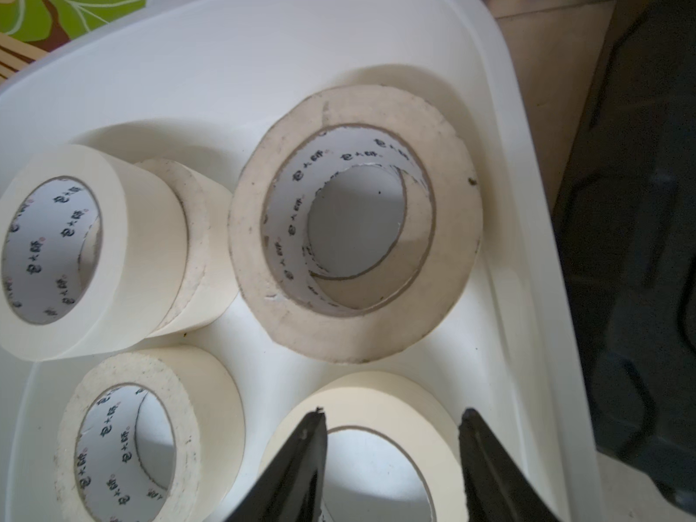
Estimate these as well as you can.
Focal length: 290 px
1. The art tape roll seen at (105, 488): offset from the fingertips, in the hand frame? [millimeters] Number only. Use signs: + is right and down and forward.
-191, +127, +48
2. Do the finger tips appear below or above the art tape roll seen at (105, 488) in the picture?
above
